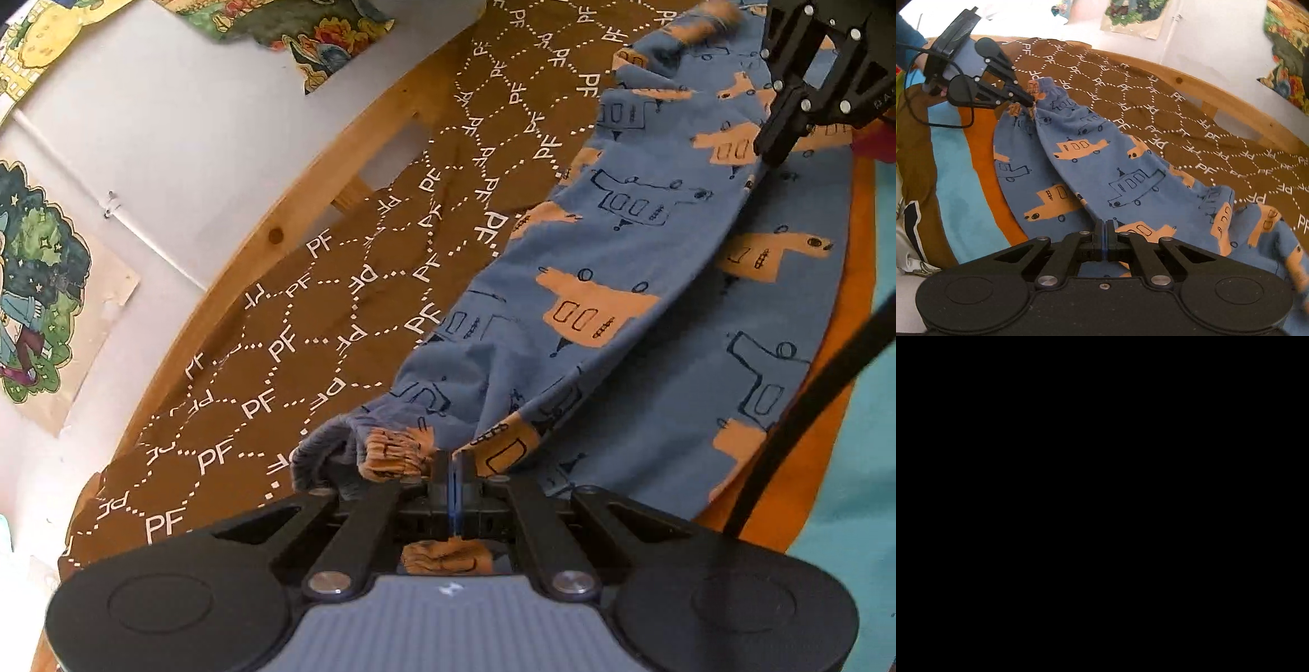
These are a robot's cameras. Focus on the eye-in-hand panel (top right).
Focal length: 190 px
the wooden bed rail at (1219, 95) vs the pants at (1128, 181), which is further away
The wooden bed rail.

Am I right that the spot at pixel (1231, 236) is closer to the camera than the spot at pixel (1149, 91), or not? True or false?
True.

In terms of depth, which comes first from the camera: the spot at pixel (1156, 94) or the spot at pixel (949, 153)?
The spot at pixel (949, 153).

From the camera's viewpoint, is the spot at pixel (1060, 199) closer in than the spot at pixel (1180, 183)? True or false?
True.

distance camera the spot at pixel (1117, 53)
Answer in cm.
58 cm.

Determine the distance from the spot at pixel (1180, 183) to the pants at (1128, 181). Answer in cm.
7 cm.

